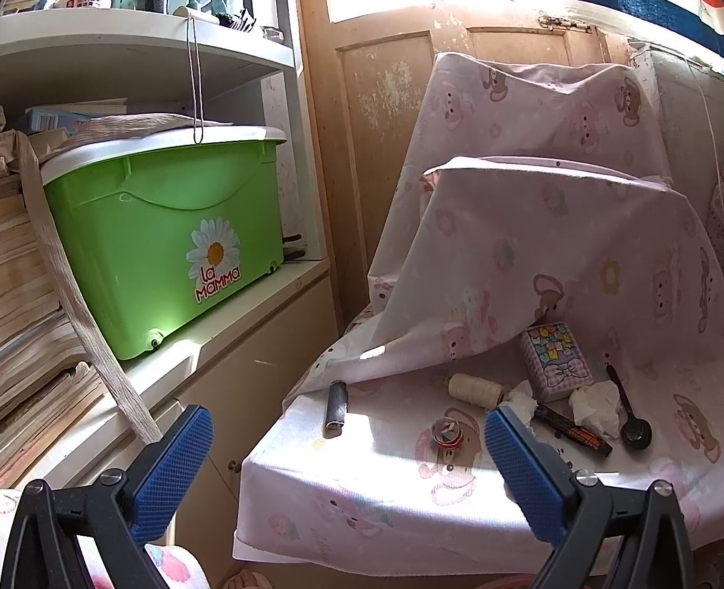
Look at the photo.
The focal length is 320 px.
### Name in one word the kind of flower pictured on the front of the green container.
Daisy

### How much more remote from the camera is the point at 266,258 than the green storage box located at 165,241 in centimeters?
22.7

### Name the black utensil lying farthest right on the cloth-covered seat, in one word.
Spoon

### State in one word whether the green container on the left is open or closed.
Closed

